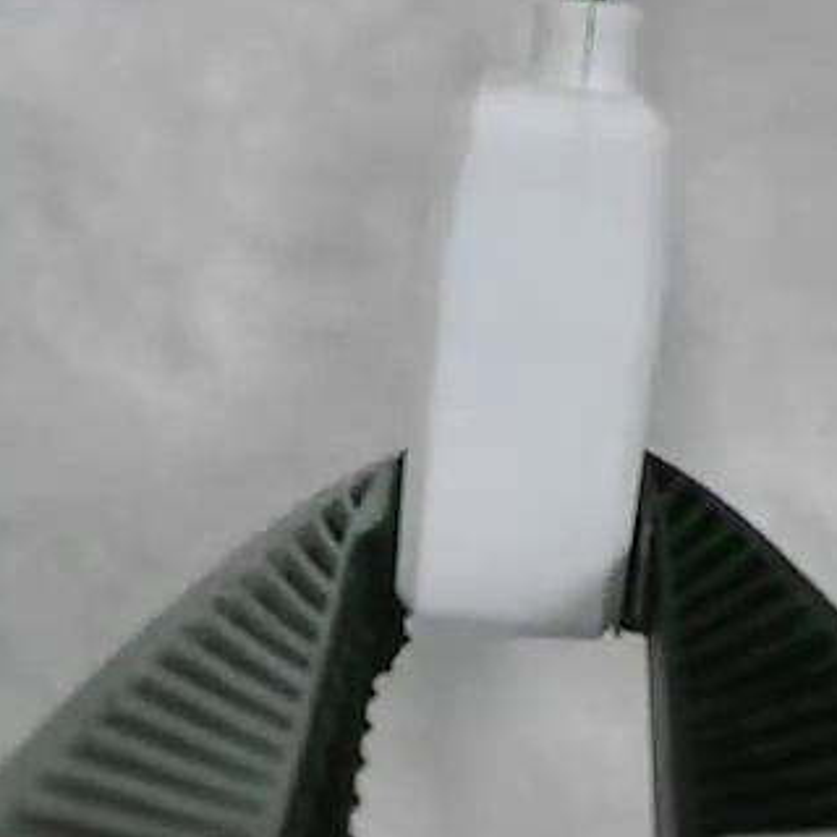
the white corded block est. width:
2.0 cm
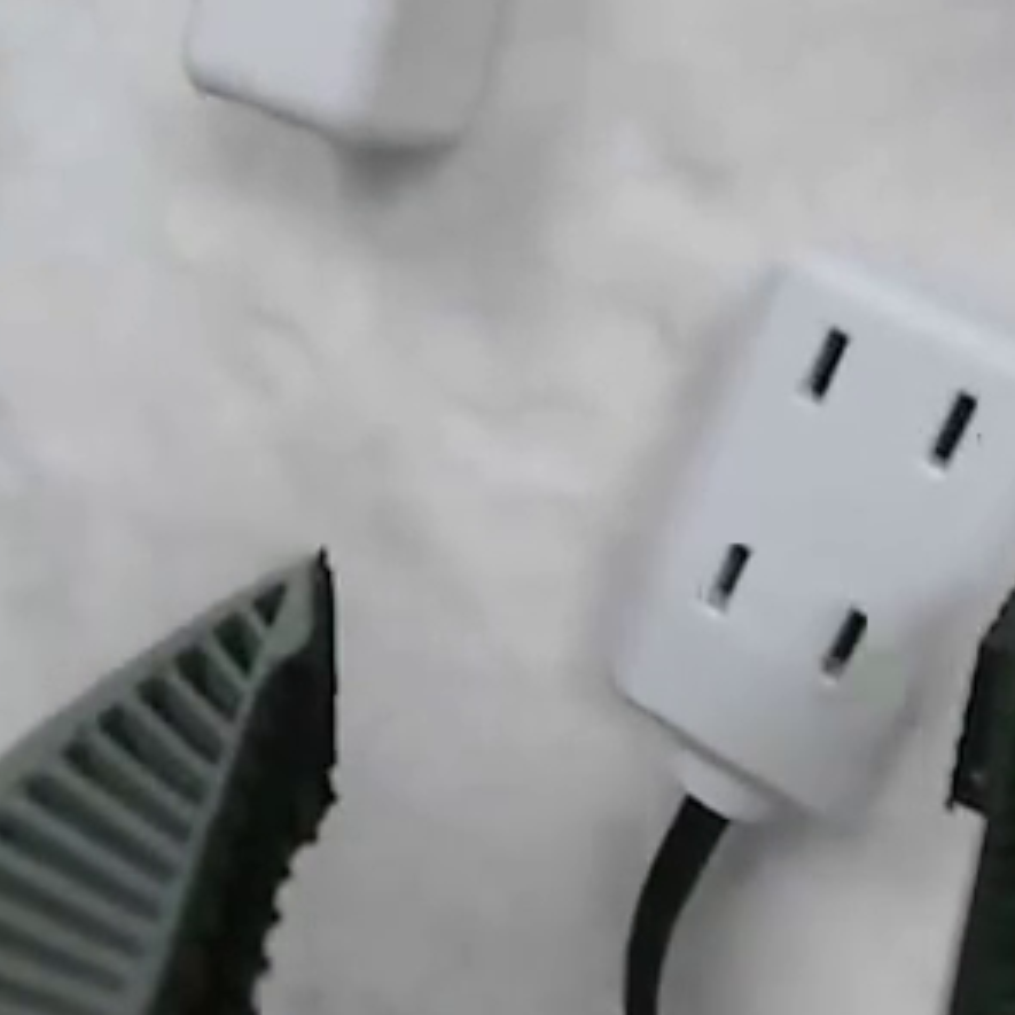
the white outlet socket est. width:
2.8 cm
